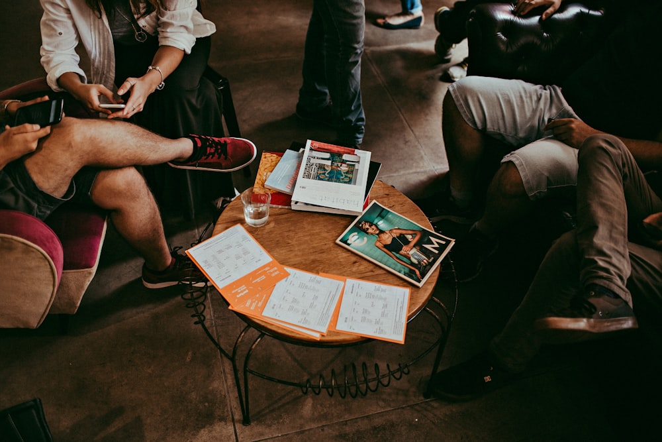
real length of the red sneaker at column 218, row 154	0.3m
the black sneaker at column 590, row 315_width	0.1m
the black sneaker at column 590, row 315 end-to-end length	0.2m
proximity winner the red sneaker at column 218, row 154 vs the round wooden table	the round wooden table
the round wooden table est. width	0.6m
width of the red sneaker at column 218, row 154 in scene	0.1m
